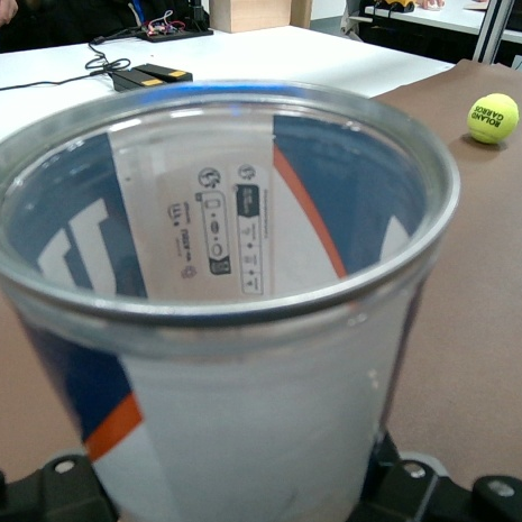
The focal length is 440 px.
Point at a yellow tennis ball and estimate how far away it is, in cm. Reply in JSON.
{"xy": [494, 117], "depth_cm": 62.3}
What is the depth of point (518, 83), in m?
0.97
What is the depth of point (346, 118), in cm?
12.8
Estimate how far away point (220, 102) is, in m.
0.14
